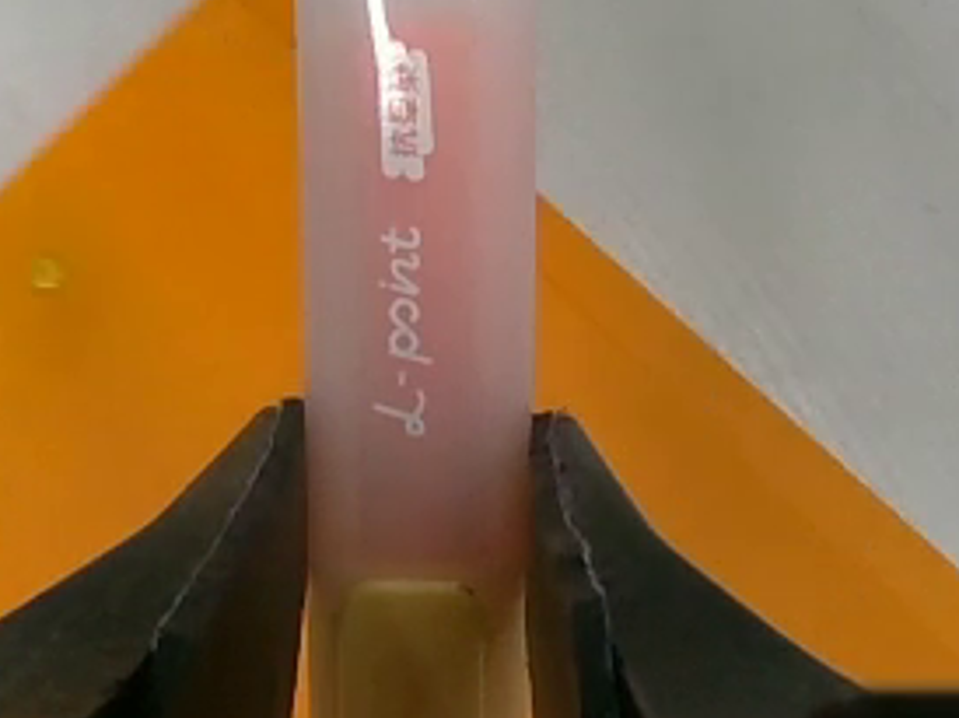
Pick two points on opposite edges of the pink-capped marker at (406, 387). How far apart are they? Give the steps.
Real size: about 2.2 cm
Opposite edges: (309, 387), (530, 387)
Size in the image = 530 - 309 = 221 px
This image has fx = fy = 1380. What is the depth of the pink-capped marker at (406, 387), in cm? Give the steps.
Depth = focal length * real size / size in the image = 1380 * 2.2 / 221 = 13.7 cm
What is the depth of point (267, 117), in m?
0.31
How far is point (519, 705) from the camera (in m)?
0.14
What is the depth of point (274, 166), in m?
0.31
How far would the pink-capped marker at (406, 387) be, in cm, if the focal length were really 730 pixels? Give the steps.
Depth = focal length * real size / size in the image = 730 * 2.2 / 221 = 7.3 cm
